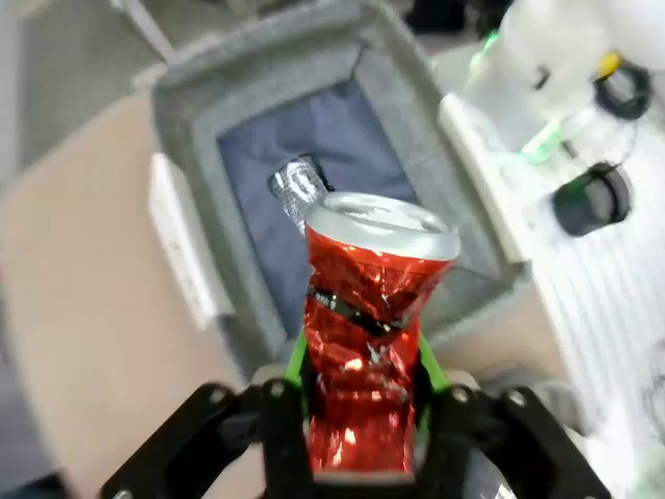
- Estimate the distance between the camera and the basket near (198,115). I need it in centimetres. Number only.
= 34.6
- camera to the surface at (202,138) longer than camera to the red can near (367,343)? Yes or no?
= yes
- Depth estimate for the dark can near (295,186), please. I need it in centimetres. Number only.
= 32.1
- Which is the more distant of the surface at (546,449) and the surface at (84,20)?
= surface at (84,20)
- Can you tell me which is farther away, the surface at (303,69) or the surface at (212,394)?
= surface at (303,69)
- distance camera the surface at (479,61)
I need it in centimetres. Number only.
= 43.4
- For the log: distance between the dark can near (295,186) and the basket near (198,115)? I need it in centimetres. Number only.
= 13.3
